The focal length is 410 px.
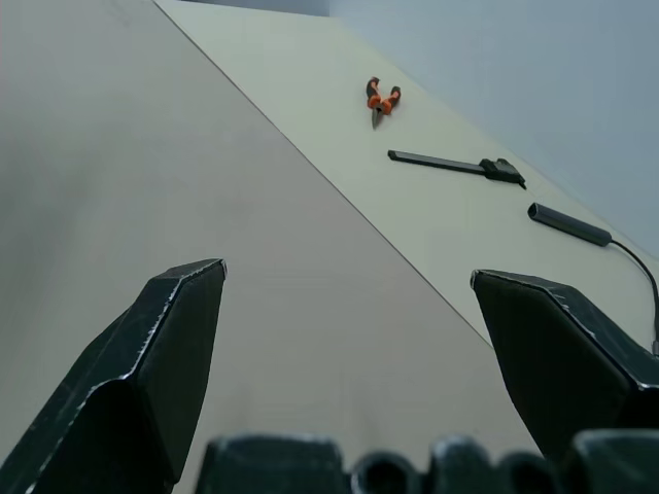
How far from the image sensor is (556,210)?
568 mm

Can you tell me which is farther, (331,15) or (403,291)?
(331,15)

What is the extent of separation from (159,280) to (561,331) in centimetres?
7.2

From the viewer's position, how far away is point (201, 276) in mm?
83

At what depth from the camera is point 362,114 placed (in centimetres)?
56.8

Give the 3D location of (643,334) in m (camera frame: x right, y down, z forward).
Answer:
(0.327, 0.092, 0.415)

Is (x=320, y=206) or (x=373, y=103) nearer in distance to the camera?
(x=320, y=206)

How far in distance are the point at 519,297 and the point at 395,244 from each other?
302 millimetres

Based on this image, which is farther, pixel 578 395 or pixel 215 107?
pixel 215 107

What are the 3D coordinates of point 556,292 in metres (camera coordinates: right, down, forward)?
(0.042, 0.009, 0.074)

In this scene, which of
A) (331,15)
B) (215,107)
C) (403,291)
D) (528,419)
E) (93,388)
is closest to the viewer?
(93,388)

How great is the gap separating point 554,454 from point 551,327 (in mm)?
23

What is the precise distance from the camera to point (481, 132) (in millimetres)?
682

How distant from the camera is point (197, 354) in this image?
0.079 metres

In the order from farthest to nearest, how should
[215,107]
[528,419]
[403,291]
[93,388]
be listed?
[215,107], [403,291], [528,419], [93,388]

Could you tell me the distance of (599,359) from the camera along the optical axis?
6.1 centimetres

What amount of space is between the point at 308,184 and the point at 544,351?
34.9 centimetres

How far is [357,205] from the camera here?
40.9 cm

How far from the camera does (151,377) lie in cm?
5.9

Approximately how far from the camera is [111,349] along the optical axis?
60 millimetres

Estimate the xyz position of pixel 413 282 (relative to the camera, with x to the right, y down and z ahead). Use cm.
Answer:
(7.7, 3.2, 35.4)
